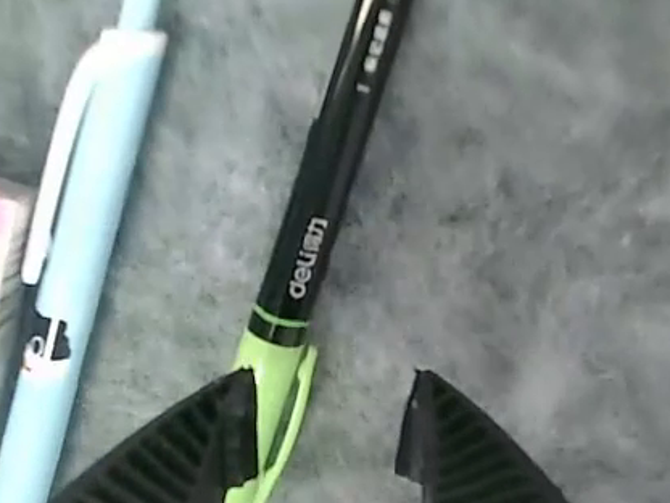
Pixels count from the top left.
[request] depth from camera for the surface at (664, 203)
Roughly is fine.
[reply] 13 cm
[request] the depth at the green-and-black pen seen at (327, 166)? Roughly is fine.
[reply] 13 cm
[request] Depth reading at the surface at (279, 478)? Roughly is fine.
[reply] 15 cm
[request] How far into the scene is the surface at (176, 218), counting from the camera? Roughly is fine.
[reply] 14 cm
